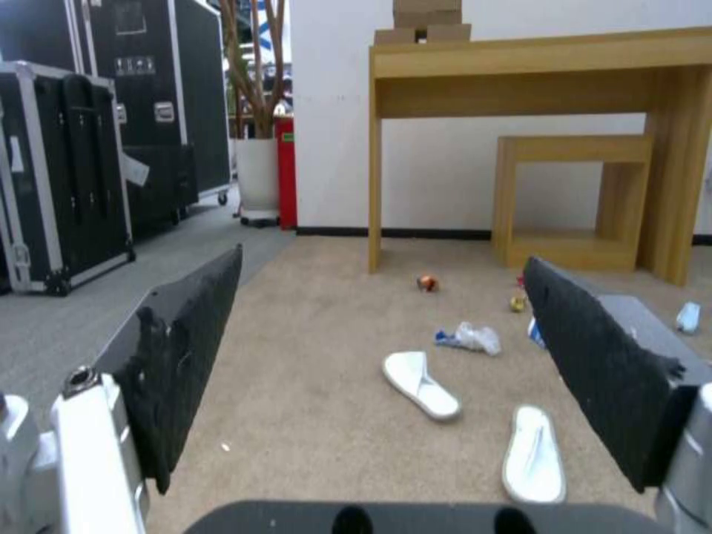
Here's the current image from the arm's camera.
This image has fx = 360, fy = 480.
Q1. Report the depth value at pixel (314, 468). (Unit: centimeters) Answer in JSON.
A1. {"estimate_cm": 73}

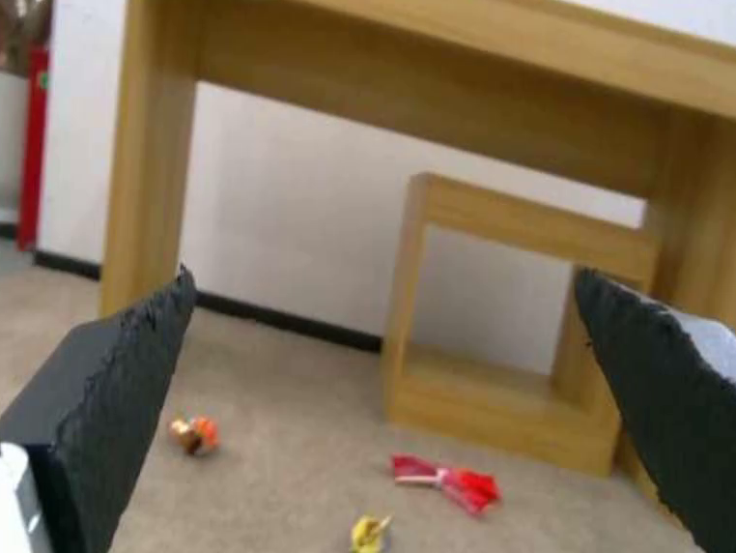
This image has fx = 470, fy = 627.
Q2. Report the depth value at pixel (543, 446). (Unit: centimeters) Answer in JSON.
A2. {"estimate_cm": 118}

